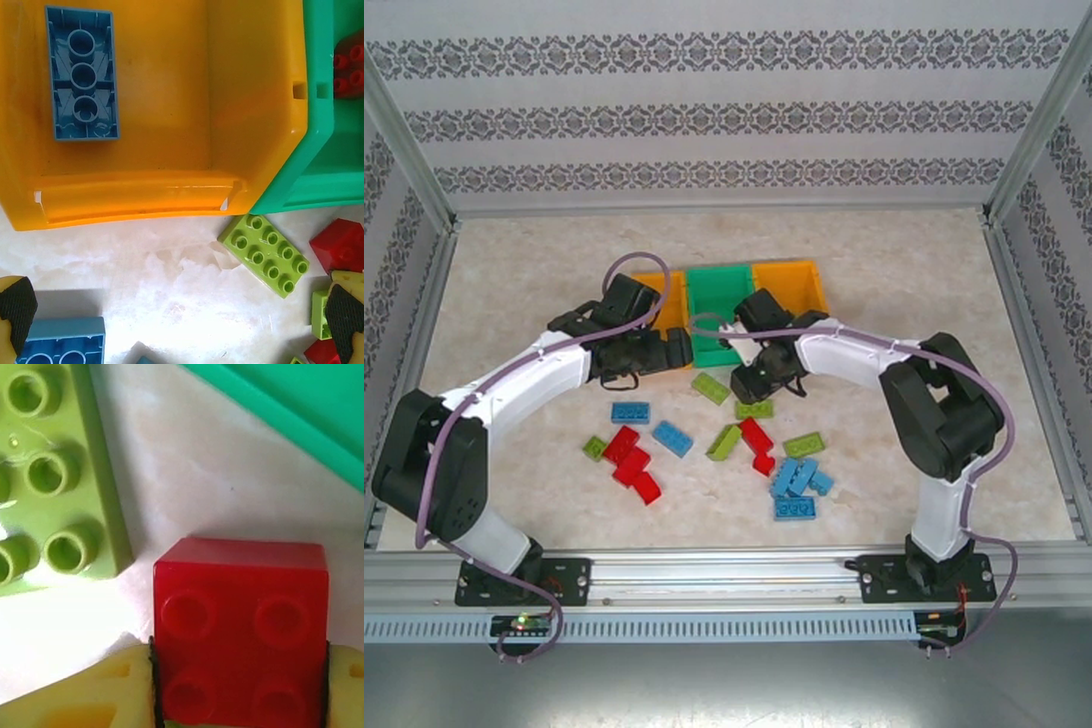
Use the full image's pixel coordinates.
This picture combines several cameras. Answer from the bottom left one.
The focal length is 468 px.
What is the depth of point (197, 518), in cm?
10.4
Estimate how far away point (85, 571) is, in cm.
9.6
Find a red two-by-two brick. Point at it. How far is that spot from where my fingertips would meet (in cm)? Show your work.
Where the fingertips would meet: at (241, 674), depth ≈ 9.3 cm
Red two-by-two brick: at (241, 612), depth ≈ 8.0 cm
Ahead = object depth − fingertip depth = 8.0 − 9.3 = -1.3 cm
Right of the fingertips ≈ 0.0 cm
Down from the fingertips ≈ -1.6 cm
Distance = √(ahead² + right² + down²) = √((-1.3)² + 0.0² + (-1.6)²) = 2.1 cm
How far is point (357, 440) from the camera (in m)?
0.063
